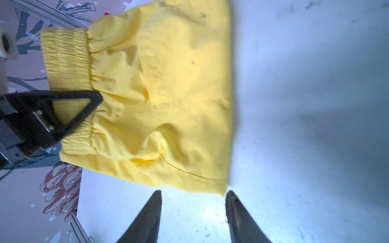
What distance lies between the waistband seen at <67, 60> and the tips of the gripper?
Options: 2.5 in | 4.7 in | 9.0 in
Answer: 9.0 in
